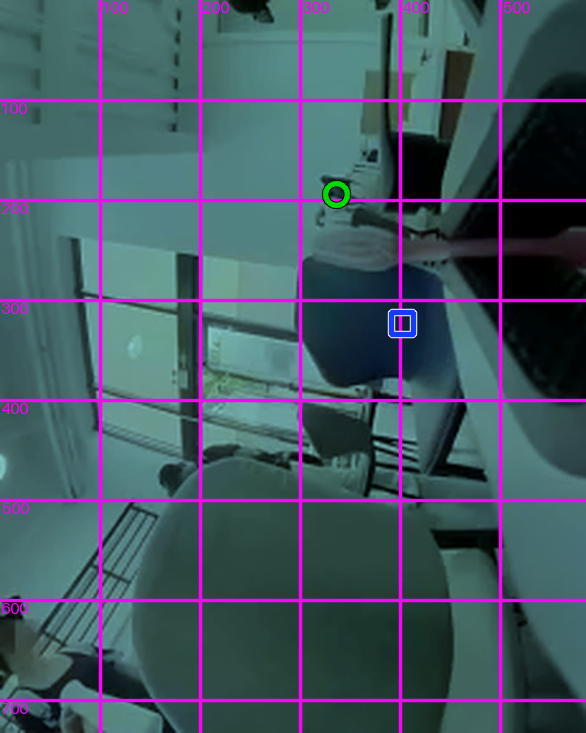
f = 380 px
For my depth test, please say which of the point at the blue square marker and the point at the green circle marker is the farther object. The point at the green circle marker.
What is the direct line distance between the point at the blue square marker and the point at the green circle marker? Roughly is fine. About 8 ft.
